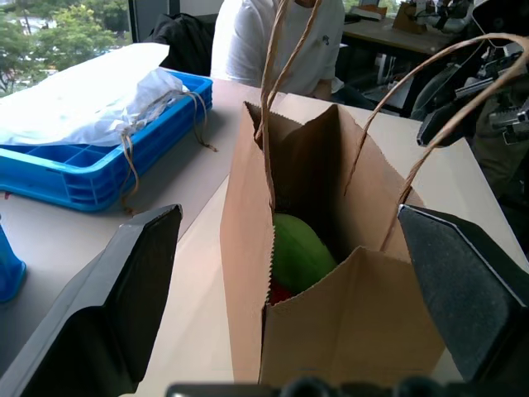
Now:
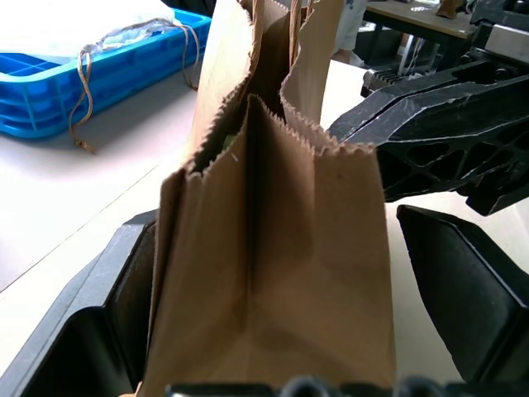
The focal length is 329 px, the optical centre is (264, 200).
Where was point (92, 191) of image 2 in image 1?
hidden
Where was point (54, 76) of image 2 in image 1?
[109, 162]
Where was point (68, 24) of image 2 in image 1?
[106, 110]
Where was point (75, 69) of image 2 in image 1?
[122, 153]
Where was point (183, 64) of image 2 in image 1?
[194, 124]
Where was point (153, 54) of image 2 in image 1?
[172, 123]
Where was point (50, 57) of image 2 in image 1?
[98, 142]
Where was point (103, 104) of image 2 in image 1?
[139, 172]
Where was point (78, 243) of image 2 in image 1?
hidden
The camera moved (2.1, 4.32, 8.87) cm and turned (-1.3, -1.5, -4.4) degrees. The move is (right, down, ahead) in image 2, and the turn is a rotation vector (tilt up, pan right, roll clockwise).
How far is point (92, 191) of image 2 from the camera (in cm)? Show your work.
Same point in image 1: hidden, so can't triangulate
Depth ≈ 25.5 cm
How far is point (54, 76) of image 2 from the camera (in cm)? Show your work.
Same point in image 1: (109, 162)
Lens distortion: small
With the camera's turn undone = (109, 162) rotated by (1.3, 1.5, 4.4) degrees = (123, 144)
Parallax in x = 123 - 54 = 69 px
Pixels from centre = 123 - 264 = -141 px
Depth = (focal length * move right - pixels from centre * move ahead) / parallax = (329 * 2.1 - (-141) * 8.87) / 69 = (690.9 - (-1250.67)) / 69 = 1941.57 / 69 = 28.1 cm
